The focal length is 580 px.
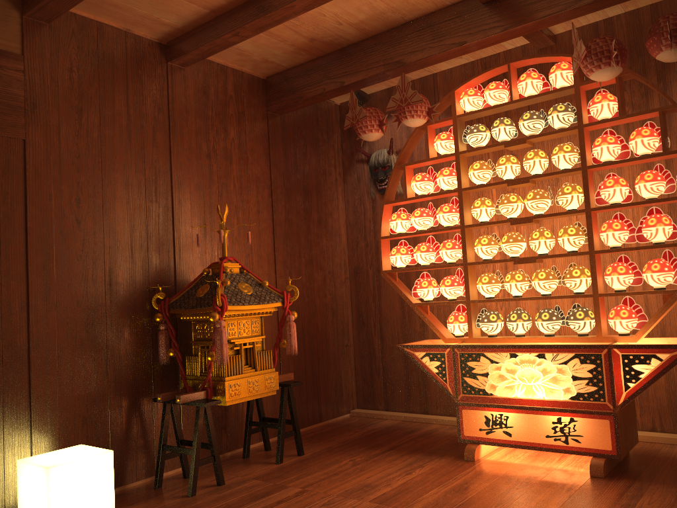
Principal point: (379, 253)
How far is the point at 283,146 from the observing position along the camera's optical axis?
14.0ft

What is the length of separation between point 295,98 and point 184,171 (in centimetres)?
95

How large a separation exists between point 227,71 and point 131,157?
1003 mm

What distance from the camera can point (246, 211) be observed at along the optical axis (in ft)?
12.9

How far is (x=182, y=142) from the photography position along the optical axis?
356 cm

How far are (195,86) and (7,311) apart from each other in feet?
5.70

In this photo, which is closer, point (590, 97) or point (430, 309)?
point (590, 97)

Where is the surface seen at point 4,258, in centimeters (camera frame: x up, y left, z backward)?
(-2, 174, -272)

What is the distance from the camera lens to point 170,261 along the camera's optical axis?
11.2ft

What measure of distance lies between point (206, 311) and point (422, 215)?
55.1 inches

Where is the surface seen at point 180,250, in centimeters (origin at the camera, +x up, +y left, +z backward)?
(2, 118, -348)

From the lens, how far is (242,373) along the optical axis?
3.17m

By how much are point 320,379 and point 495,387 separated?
5.31 ft

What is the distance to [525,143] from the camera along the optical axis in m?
3.23

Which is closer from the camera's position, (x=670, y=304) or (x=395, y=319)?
(x=670, y=304)

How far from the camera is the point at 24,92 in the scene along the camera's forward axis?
2.85 meters

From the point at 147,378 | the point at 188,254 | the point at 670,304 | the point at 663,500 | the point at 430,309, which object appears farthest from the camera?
the point at 430,309

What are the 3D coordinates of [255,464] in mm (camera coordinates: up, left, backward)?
(-1215, 715, -3373)

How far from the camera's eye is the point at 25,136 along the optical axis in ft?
9.31

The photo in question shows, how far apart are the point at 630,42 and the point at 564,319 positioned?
5.68 ft

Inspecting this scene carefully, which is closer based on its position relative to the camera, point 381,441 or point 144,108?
point 144,108

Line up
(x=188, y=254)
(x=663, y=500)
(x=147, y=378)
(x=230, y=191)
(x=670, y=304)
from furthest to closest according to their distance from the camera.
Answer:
(x=230, y=191)
(x=188, y=254)
(x=147, y=378)
(x=670, y=304)
(x=663, y=500)

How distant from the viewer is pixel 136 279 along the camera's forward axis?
3246 mm
